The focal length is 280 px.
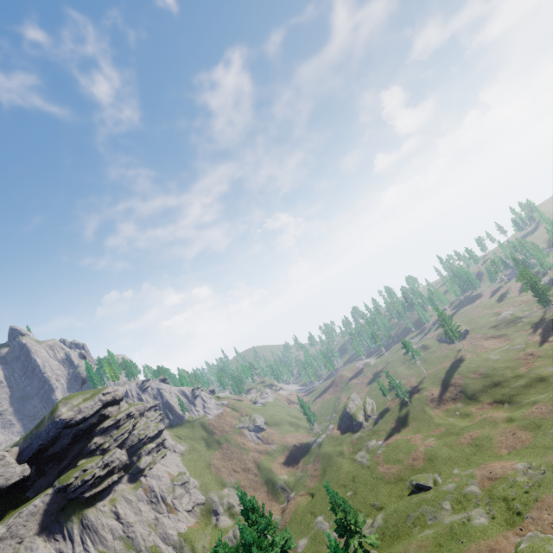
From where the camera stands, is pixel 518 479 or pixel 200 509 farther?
pixel 200 509

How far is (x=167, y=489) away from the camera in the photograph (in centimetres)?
6644

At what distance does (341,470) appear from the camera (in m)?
63.0

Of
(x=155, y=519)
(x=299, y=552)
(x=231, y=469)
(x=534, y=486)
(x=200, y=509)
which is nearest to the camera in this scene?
(x=534, y=486)

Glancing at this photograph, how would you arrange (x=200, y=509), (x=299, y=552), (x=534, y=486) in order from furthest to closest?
(x=200, y=509) → (x=299, y=552) → (x=534, y=486)

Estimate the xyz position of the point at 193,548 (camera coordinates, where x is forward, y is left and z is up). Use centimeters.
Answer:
(5694, 1717, -5596)

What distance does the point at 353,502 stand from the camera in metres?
51.4

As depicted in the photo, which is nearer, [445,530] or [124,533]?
[445,530]

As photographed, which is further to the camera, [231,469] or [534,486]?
[231,469]

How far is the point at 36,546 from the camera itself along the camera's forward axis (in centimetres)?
5078

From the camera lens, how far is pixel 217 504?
222 ft

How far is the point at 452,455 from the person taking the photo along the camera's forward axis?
158ft

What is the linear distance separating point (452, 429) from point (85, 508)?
78.1m

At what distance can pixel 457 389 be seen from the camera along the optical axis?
68500 millimetres

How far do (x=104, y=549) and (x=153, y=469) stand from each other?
54.4ft

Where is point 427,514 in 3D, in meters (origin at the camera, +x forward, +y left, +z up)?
(38.03, -20.74, -32.74)

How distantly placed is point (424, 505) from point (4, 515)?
76.1m

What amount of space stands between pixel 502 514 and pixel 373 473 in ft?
93.9

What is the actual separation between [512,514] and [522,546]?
12019 millimetres

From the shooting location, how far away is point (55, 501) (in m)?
56.5

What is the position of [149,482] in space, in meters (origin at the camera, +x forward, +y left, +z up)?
(66.62, 30.71, -49.66)

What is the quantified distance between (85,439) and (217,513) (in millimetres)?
35945

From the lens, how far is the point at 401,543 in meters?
35.8
